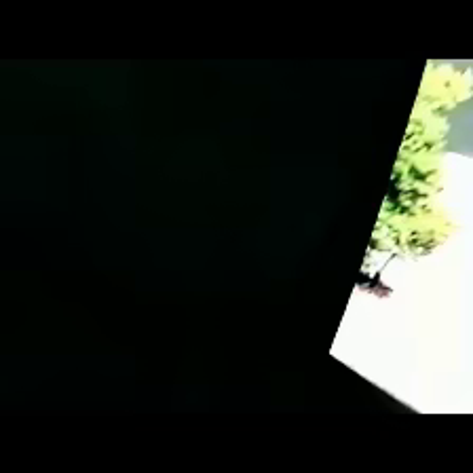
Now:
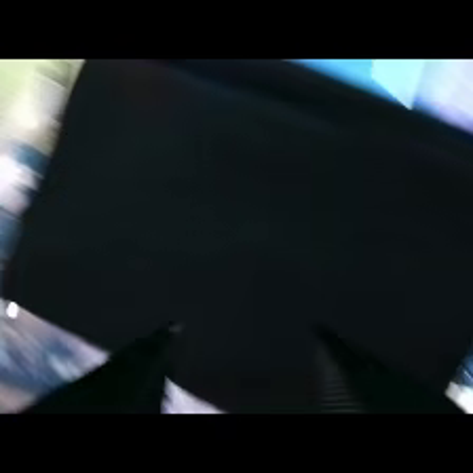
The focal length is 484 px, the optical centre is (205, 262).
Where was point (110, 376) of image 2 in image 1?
on the gripper
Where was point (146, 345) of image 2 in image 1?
on the gripper
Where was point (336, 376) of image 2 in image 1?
on the gripper
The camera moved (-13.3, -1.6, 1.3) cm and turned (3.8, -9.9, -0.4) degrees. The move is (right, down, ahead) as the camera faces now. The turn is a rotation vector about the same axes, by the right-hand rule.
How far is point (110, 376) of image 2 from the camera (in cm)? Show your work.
In image 1: it moves with the camera, so can't triangulate
Depth: about 12.2 cm
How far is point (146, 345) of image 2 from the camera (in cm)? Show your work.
In image 1: it moves with the camera, so can't triangulate
Depth: about 14.5 cm
